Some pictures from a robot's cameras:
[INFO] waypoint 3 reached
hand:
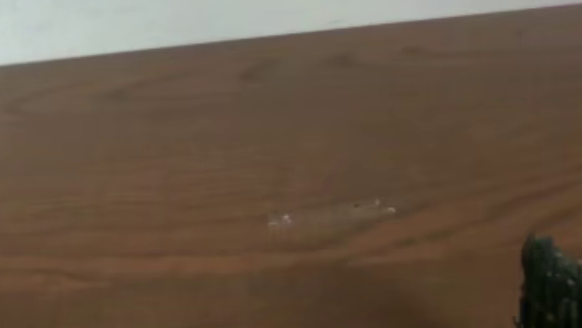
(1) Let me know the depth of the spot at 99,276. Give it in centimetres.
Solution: 32.7 cm
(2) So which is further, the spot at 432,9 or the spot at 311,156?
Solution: The spot at 432,9
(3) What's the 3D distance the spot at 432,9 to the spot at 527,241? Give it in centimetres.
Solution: 34.9 cm
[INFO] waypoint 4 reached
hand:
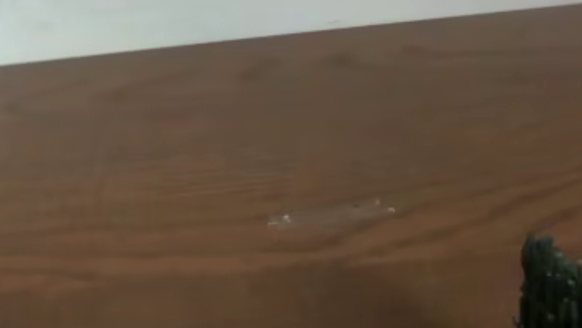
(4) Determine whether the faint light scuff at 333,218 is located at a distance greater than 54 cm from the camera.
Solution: Nope
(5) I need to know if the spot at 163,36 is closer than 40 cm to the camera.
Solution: Nope
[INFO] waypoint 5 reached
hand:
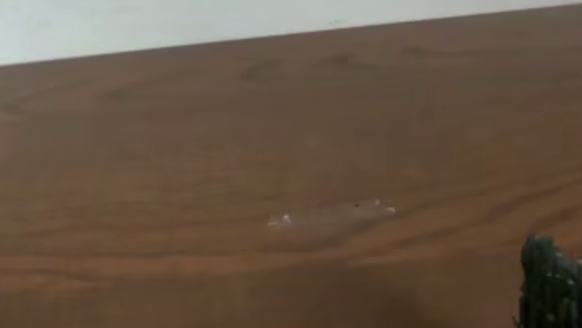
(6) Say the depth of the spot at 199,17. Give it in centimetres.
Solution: 58.2 cm
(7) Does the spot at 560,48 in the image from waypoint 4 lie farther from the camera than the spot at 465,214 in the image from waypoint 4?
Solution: Yep
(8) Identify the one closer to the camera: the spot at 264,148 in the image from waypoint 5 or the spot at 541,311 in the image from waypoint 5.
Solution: The spot at 541,311 in the image from waypoint 5
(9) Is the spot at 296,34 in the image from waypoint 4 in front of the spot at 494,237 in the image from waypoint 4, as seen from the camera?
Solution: Nope
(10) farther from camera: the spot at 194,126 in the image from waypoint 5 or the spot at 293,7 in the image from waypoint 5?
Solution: The spot at 293,7 in the image from waypoint 5
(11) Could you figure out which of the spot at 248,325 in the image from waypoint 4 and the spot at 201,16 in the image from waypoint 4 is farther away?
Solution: The spot at 201,16 in the image from waypoint 4
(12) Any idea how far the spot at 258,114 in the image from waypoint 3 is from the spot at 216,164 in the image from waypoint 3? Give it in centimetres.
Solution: 7.6 cm
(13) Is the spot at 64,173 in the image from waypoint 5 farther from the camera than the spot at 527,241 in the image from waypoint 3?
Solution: Yep
